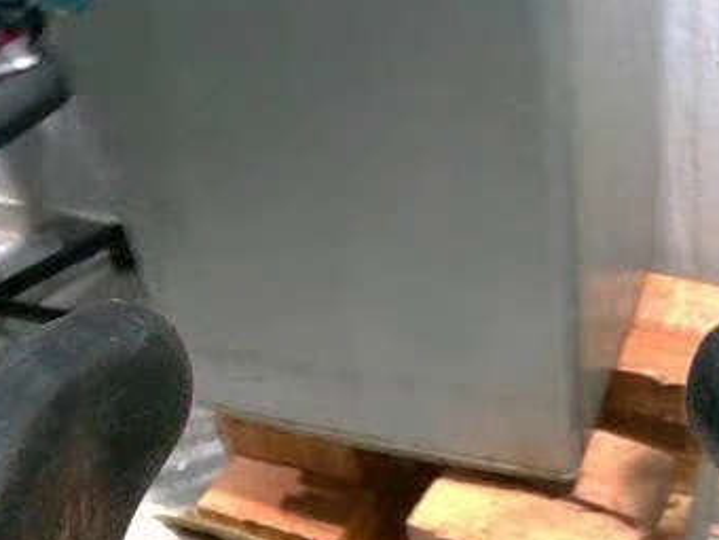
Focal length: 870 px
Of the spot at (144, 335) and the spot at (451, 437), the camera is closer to the spot at (144, 335).
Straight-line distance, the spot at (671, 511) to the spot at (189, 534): 0.573m.
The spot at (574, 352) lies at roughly 0.710m from the camera.
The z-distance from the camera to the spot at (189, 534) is 1.056m.
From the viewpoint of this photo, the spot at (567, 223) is 0.631m away.
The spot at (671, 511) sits 0.840m from the camera.
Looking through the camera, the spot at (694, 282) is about 1.008m away.
